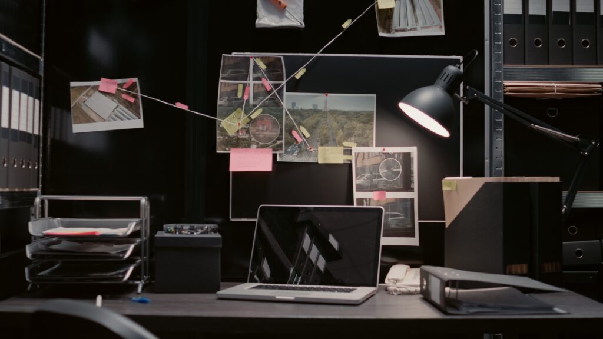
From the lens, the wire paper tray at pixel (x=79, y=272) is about 176 cm away.
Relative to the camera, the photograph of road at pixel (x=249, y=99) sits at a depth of 199 cm.
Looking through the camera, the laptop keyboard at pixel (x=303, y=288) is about 177 cm away.
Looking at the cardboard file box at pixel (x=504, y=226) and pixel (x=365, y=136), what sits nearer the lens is the cardboard file box at pixel (x=504, y=226).
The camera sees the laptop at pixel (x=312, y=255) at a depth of 186 cm.
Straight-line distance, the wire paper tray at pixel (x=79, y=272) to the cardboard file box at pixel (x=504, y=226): 111 cm.
